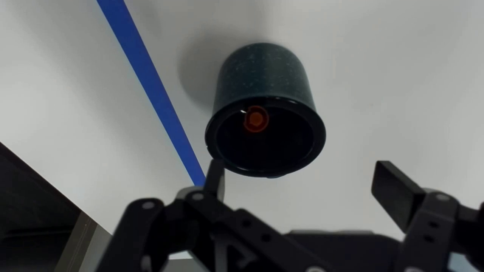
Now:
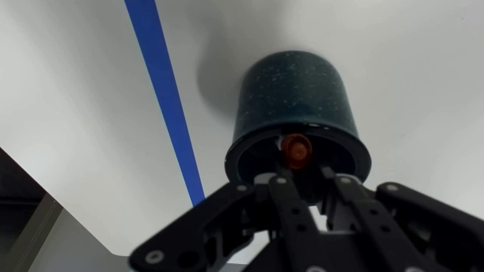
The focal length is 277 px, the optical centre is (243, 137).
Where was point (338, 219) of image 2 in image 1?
on the gripper
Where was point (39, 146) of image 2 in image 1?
[62, 161]
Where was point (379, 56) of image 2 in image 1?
[326, 36]
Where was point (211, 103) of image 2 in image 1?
[197, 100]
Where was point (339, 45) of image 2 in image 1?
[290, 33]
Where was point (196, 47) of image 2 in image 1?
[174, 53]
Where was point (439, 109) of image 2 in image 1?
[394, 74]
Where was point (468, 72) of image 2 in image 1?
[407, 37]
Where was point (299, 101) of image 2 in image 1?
[255, 81]
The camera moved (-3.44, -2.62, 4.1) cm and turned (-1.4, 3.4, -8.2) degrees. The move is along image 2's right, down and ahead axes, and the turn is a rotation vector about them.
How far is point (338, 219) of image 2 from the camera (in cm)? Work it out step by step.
In image 1: it moves with the camera, so can't triangulate
Depth ≈ 11.3 cm
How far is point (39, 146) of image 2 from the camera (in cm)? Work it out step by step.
In image 1: (62, 161)
Lens distortion: small
Without the rotation = (62, 161) rotated by (1.4, -3.4, 8.2) degrees = (37, 127)
Parallax in y = 127 − 146 = -19 px
Pixels from centre = 127 − 137 = -10 px
Depth = (focal length × move down − pixels from centre × move ahead) ÷ parallax = (277 × (-2.62) − (-10) × 4.1) ÷ (-19) = (-725.74 − (-41)) ÷ (-19) = -684.74 ÷ (-19) = 36.0 cm
